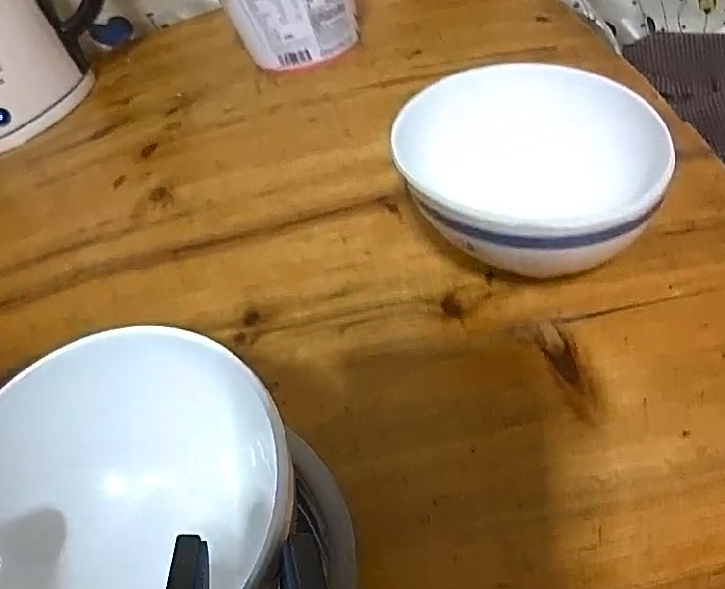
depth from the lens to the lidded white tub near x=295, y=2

From where the picture was taken, the lidded white tub near x=295, y=2 is about 38.9cm away.

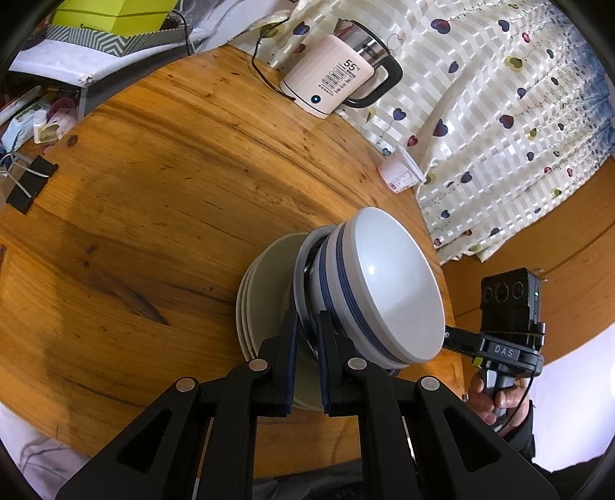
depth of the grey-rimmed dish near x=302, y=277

From where the picture was taken, the grey-rimmed dish near x=302, y=277 is about 13.8cm away.

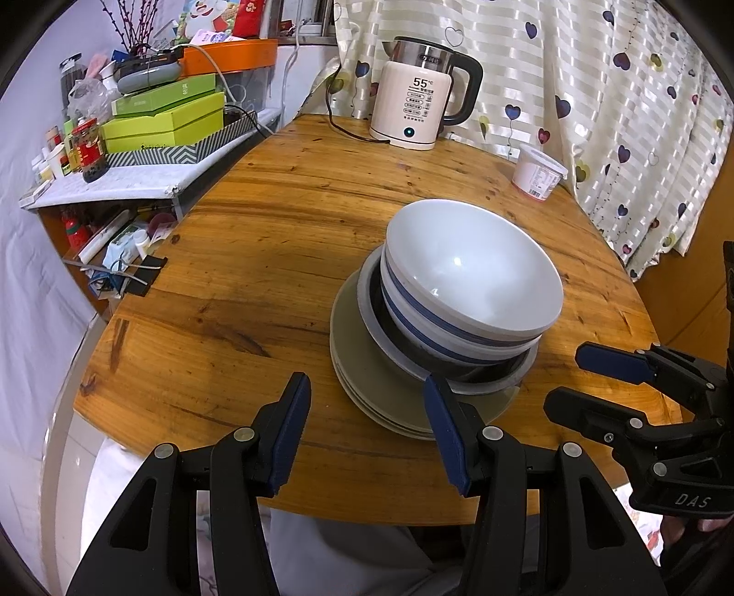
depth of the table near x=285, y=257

From where the picture was taken, the table near x=285, y=257 is about 26.1cm away.

